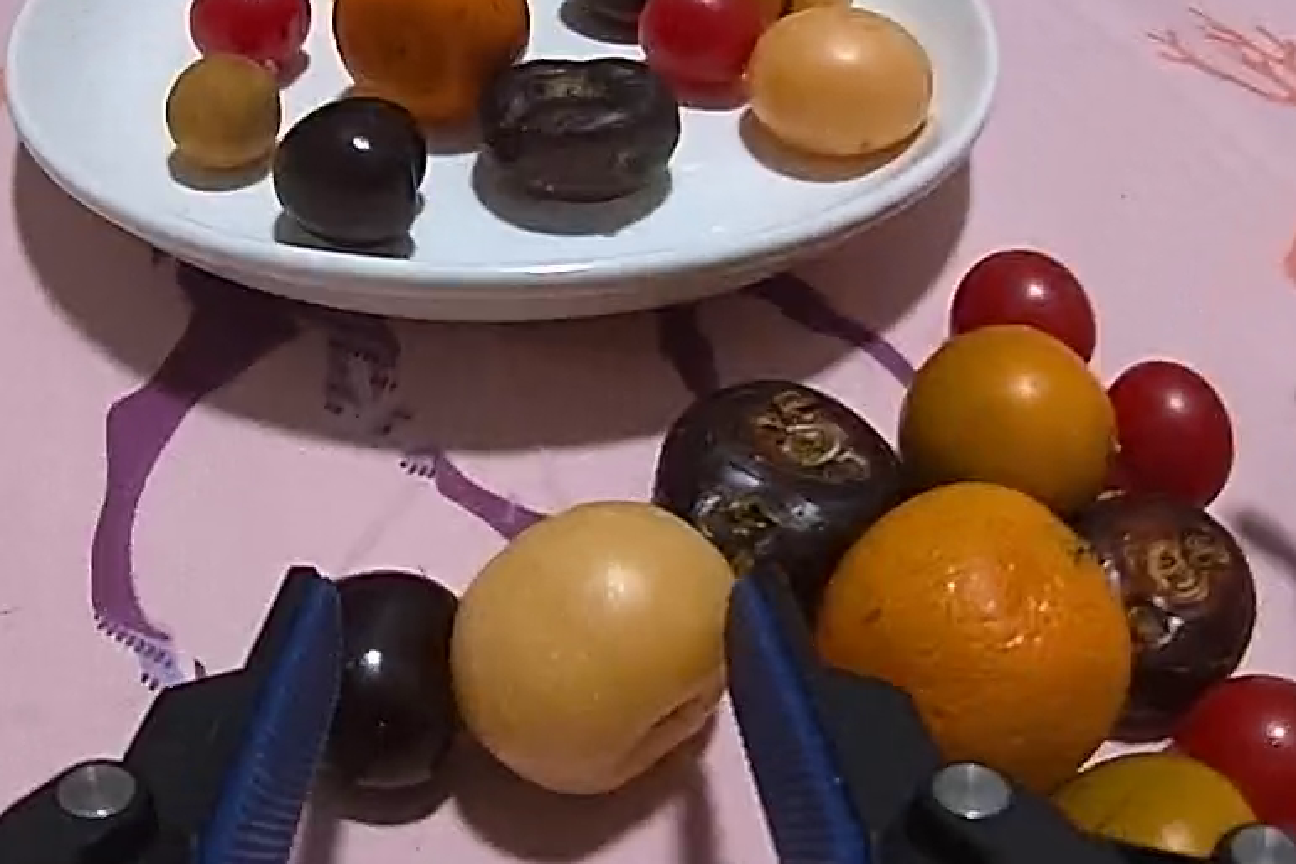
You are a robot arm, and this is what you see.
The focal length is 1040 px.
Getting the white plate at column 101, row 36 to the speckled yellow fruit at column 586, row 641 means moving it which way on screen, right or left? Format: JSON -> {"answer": "right"}
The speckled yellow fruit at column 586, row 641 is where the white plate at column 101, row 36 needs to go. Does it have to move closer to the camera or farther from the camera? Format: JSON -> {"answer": "closer"}
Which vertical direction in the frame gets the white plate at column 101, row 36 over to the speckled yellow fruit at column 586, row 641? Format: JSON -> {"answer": "down"}
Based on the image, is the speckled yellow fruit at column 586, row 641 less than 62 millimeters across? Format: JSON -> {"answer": true}
